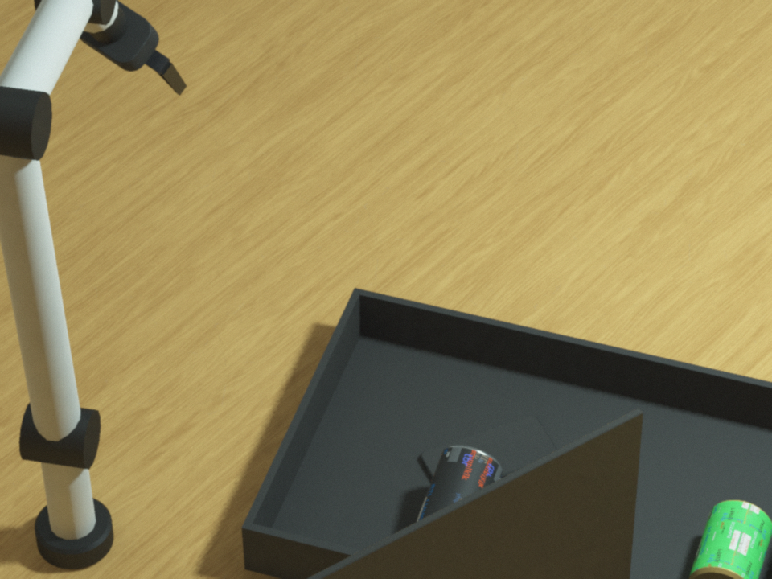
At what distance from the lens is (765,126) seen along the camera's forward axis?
12.167 feet

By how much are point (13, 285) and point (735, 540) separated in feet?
2.831

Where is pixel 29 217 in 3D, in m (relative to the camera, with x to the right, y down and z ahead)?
(-0.359, -0.072, 2.790)

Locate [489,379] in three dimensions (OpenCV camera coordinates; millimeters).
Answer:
(126, 110, 3388)

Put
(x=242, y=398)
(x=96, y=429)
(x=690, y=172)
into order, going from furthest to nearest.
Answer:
(x=690, y=172), (x=242, y=398), (x=96, y=429)

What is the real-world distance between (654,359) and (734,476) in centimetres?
16.8

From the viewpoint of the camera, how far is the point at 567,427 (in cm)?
333.1

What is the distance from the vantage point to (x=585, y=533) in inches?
111.43

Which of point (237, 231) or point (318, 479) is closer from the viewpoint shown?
point (318, 479)

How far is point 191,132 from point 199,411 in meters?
0.505

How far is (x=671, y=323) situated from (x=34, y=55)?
1011 mm

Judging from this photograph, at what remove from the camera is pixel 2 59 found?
3823mm

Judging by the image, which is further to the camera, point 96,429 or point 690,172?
point 690,172

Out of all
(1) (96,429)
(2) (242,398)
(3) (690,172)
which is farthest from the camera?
(3) (690,172)

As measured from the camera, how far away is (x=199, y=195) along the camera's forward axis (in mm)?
3628

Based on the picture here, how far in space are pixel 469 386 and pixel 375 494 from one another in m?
0.206

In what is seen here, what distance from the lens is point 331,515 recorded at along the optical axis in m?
3.238

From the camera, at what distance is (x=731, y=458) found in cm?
329.3

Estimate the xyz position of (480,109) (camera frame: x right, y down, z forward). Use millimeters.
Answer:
(127, -242, 3739)

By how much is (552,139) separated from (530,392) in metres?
0.462

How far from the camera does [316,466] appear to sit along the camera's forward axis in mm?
3292

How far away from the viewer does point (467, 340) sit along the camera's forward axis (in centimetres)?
338.7

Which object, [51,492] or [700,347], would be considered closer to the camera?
[51,492]
